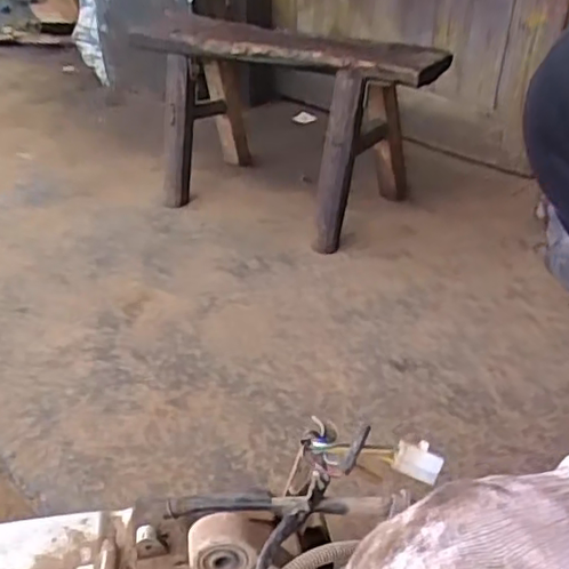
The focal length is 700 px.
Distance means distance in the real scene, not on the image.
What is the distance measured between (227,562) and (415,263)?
74.6 cm

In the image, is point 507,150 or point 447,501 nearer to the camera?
point 447,501

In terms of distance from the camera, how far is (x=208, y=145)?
134.2 cm

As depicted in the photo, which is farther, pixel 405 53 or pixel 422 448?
pixel 405 53

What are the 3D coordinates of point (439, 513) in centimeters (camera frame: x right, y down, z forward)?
(7.0, 10.3, 31.3)

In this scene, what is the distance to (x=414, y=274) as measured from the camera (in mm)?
1049

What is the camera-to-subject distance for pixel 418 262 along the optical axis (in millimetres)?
1089

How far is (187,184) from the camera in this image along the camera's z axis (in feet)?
4.177

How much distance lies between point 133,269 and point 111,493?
0.458m

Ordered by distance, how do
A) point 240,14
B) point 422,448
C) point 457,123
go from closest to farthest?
point 422,448, point 457,123, point 240,14

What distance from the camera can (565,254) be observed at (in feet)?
3.172

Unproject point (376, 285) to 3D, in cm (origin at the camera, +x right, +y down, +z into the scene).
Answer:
(13.2, 0.2, 102.0)

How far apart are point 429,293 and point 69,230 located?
611 mm

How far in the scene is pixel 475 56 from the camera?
1.306 metres

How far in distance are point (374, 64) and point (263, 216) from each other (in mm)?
328

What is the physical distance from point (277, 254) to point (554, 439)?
51.9 cm

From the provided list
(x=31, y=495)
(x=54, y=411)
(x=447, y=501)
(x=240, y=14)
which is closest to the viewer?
(x=447, y=501)

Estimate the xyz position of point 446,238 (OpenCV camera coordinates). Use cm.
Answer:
(25.8, -7.3, 114.1)

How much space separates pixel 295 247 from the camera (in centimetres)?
111.2

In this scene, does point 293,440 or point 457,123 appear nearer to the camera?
point 293,440

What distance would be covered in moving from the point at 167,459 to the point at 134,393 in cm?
12.0

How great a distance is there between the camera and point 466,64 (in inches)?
51.56

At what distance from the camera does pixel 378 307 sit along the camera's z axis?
96.5cm
